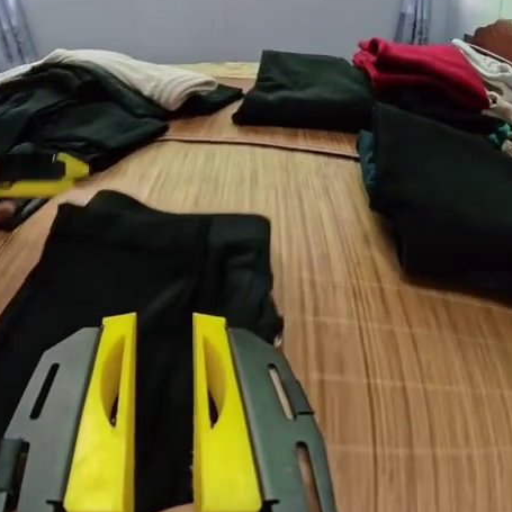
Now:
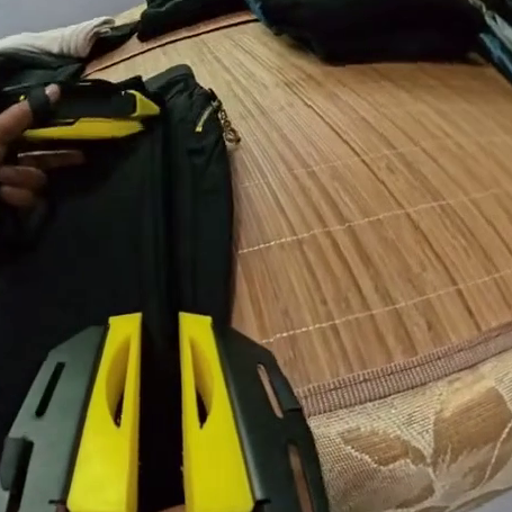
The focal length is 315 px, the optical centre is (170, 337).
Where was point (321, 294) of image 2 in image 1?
out of view
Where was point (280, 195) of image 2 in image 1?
hidden
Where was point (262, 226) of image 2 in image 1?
hidden
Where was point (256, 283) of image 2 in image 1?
out of view
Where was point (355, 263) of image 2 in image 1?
out of view
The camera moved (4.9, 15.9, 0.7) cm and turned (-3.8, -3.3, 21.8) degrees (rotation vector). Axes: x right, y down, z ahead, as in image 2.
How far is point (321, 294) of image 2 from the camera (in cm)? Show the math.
Match in image 1: out of view, so can't triangulate
Depth by eye: about 17.7 cm
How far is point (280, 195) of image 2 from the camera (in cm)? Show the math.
Match in image 1: hidden, so can't triangulate
Depth by eye: about 22.1 cm
